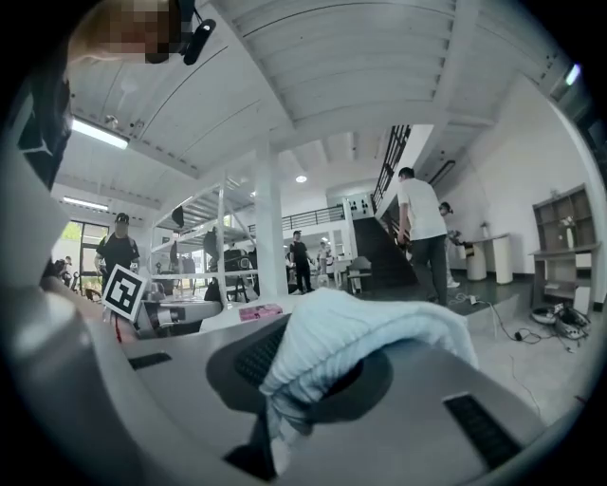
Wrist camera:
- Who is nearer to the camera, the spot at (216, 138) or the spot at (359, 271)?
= spot at (216, 138)
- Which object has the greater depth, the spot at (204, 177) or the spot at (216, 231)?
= spot at (204, 177)
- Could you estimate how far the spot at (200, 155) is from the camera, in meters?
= 1.79
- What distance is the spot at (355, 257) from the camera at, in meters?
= 3.04
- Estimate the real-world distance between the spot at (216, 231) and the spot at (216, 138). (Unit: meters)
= 1.59
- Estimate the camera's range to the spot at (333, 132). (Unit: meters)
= 1.56
